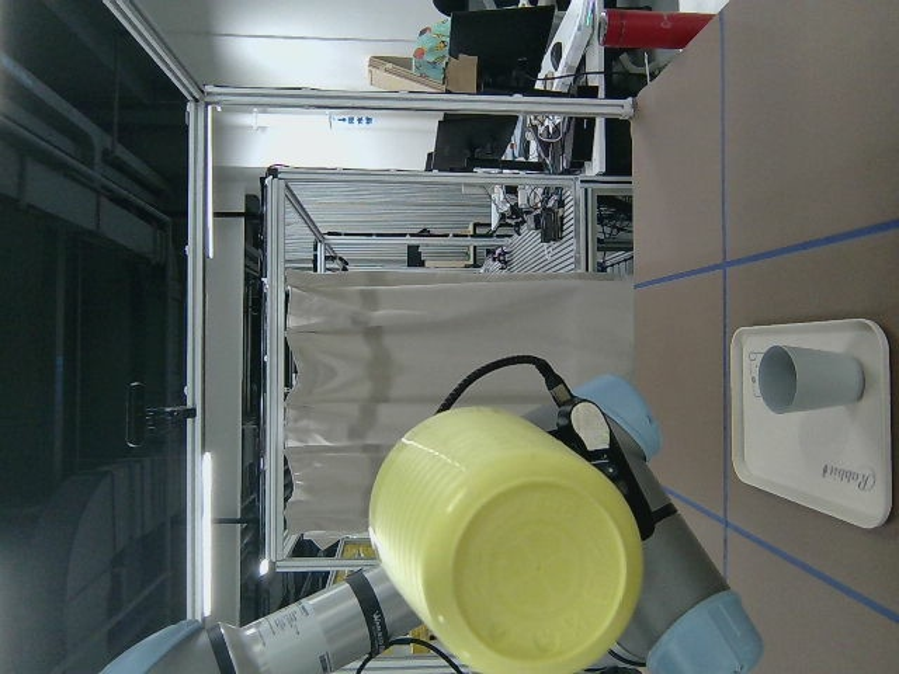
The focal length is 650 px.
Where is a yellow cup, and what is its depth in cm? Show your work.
Location: (503, 537)
Edges: (430, 627), (581, 459)
Size in the image = √((581 - 430)² + (627 - 459)²) = 226 px
Actual size ≈ 8.3 cm
Depth = focal length × actual size / size in the image = 650 × 8.3 / 226 = 23.9 cm
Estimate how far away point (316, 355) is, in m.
1.942
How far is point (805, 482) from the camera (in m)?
0.797
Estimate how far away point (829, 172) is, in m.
0.756
